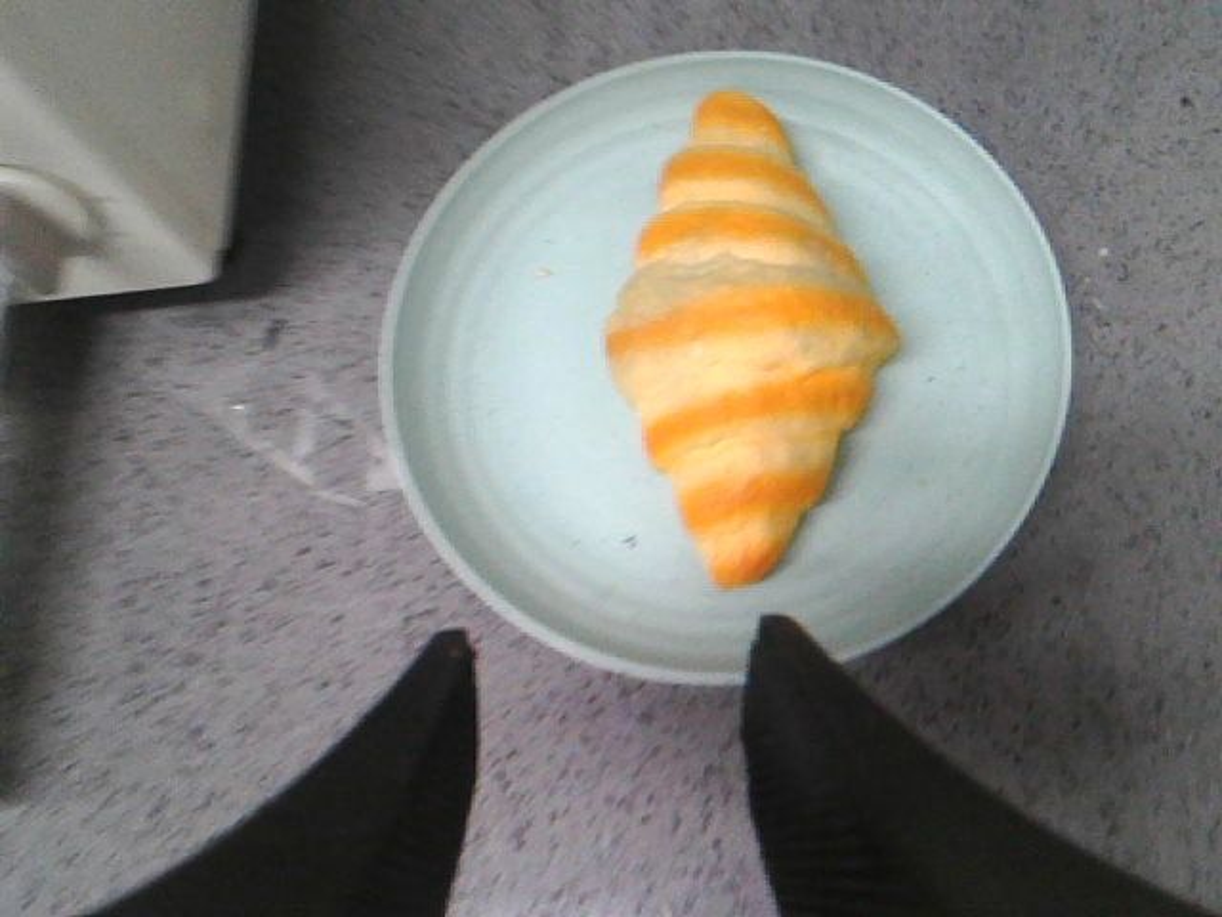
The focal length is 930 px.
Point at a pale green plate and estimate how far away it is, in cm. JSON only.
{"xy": [531, 486], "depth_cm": 28.7}
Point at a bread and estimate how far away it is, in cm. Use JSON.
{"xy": [749, 329], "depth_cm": 24.9}
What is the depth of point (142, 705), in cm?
28.1
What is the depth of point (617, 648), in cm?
25.1
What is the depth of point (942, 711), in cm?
25.7
